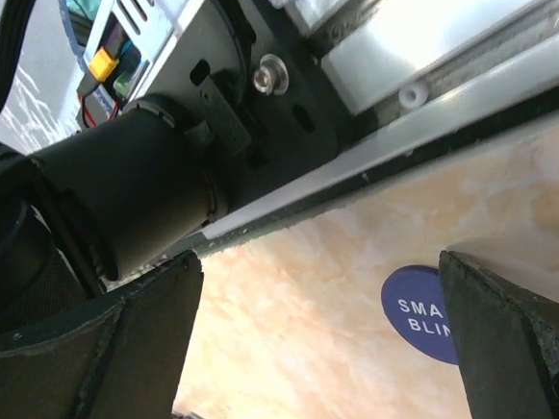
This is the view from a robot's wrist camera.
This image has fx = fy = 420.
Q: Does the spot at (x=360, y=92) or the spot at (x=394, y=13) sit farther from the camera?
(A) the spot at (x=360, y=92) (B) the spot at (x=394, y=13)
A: A
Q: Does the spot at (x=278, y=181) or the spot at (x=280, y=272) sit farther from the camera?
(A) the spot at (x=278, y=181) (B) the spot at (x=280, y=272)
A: B
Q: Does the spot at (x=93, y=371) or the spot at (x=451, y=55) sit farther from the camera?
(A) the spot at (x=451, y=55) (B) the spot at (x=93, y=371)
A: A
